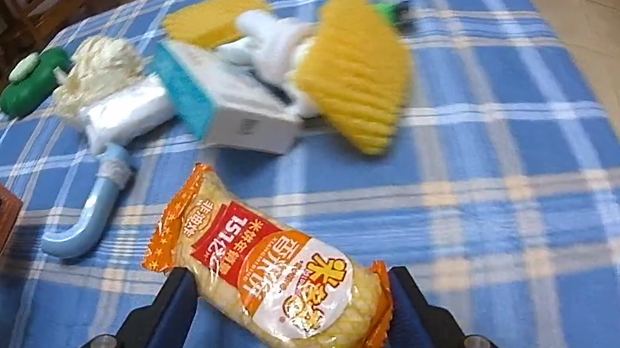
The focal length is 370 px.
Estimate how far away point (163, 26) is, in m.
0.28
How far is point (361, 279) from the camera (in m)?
0.11
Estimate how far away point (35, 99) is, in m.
0.28
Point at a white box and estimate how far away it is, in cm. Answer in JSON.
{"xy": [222, 105], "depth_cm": 14.2}
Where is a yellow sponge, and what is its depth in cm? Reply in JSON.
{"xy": [354, 70], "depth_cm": 15.1}
